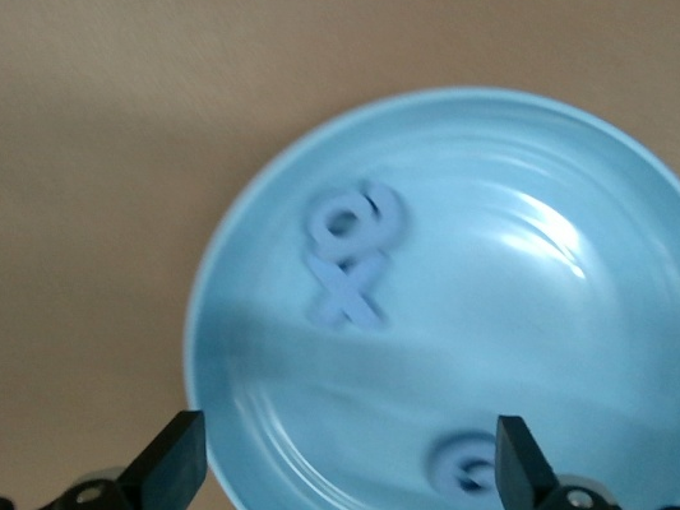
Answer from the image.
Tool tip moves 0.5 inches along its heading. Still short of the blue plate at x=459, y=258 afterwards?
Yep.

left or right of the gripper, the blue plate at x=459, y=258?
The blue plate at x=459, y=258? right.

